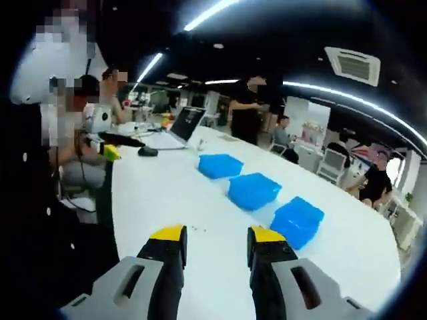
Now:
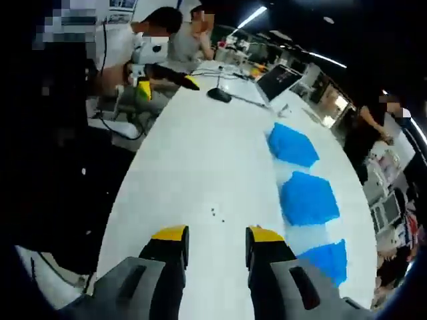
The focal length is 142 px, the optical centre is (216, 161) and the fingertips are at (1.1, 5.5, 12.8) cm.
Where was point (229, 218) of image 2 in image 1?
[208, 227]
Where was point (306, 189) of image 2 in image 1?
[245, 185]
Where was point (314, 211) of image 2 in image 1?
[259, 194]
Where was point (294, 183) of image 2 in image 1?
[234, 186]
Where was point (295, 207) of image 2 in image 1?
[244, 199]
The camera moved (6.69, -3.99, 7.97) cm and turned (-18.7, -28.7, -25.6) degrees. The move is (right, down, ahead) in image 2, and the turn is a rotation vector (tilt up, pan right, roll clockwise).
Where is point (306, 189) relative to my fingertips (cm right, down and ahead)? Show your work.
Same point in image 1: (245, 185)
Lens distortion: too large to triangulate
Depth ~ 28.8 cm
Right of the camera ~ 21.9 cm
Down from the camera ~ 6.9 cm
From the fingertips = (right, down, depth) - fingertips = (21.9, 6.9, 28.8) - (1.1, 5.5, 12.8) = (20.8, 1.4, 16.0) cm
Between the fingers? no
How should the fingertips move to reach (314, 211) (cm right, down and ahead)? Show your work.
Same point in image 1: (259, 194)
Lens distortion: too large to triangulate
Depth ~ 24.0 cm
Right of the camera ~ 21.5 cm
Down from the camera ~ 11.1 cm
From the fingertips = (right, down, depth) - fingertips = (21.5, 11.1, 24.0) - (1.1, 5.5, 12.8) = (20.4, 5.6, 11.2) cm
Between the fingers? no
